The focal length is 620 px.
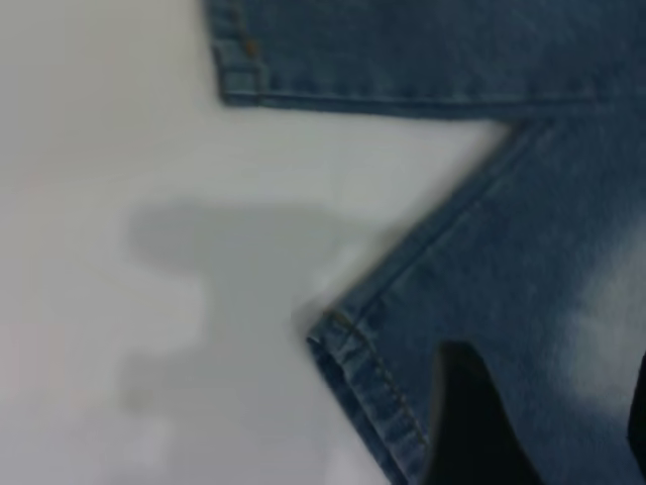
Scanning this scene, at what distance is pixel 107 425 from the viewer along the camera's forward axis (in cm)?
27.5

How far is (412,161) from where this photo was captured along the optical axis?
0.29 metres

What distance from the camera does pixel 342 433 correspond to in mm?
290

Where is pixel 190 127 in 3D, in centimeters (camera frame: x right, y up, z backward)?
(-6.3, 5.5, -28.1)

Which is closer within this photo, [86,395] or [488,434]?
[488,434]

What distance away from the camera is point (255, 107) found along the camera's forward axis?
285 mm

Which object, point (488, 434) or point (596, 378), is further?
point (596, 378)

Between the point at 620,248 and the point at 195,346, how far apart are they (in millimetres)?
204

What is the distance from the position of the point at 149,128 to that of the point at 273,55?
0.213 feet

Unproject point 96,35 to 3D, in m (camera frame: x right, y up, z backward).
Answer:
(-0.103, 0.095, -0.276)

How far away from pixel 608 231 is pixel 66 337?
9.96 inches

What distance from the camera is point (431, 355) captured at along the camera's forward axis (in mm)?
290

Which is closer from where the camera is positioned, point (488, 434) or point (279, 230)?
point (488, 434)

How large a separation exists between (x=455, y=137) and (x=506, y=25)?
0.183 feet

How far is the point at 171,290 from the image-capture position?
27.9 cm

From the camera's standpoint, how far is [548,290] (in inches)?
11.49

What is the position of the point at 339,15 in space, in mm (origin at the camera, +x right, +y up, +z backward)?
(5, 108, -287)

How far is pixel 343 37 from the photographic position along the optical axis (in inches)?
11.32

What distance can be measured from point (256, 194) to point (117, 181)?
0.06 m

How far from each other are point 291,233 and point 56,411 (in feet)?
0.42

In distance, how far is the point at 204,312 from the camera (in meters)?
0.28
